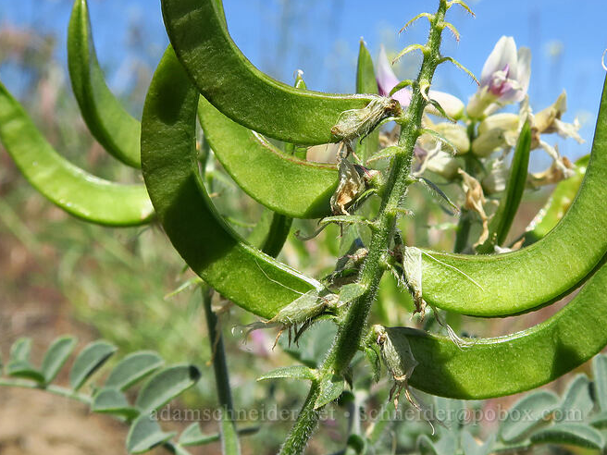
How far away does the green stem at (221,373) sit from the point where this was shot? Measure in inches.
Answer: 4.5 in
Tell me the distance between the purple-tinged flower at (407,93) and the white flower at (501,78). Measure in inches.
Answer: 0.6 in
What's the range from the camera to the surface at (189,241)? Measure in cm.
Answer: 8.9 cm
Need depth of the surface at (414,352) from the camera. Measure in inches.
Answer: 3.5 in
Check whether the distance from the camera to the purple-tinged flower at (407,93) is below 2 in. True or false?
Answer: False
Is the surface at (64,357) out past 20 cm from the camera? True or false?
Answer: False
